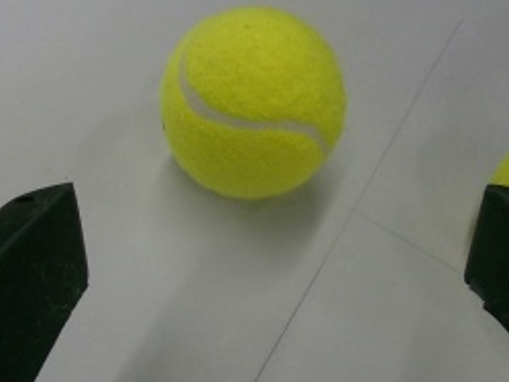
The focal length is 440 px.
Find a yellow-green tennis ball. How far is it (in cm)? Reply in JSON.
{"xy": [253, 86], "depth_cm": 13.1}
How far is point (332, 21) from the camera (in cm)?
26.1
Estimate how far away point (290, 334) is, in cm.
15.5
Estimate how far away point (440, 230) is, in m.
0.192
